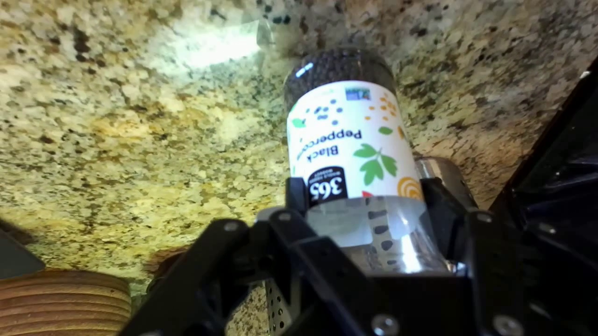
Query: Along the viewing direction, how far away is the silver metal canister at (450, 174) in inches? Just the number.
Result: 13.4
